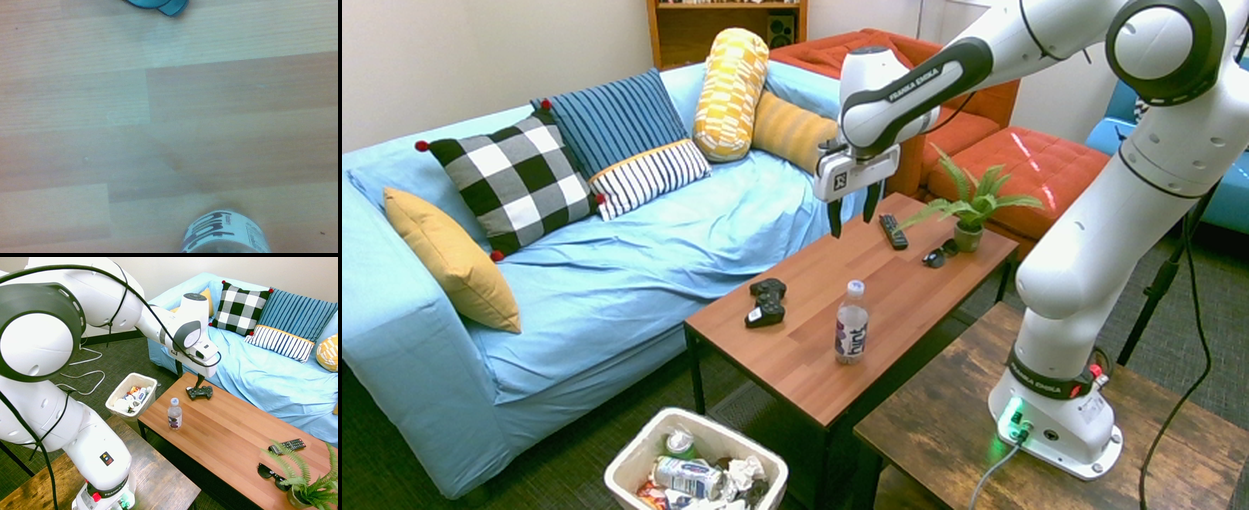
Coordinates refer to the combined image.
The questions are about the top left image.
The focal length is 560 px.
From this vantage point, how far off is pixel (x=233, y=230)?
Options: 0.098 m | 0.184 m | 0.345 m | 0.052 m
0.345 m
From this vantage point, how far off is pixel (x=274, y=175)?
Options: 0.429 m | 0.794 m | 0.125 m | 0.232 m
0.429 m
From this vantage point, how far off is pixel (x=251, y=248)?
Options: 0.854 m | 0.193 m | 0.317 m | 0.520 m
0.317 m
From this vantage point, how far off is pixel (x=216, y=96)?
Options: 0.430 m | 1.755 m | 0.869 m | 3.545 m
0.430 m
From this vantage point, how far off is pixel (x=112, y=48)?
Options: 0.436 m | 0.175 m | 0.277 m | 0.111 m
0.436 m
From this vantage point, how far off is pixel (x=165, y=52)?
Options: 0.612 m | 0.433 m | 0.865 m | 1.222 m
0.433 m
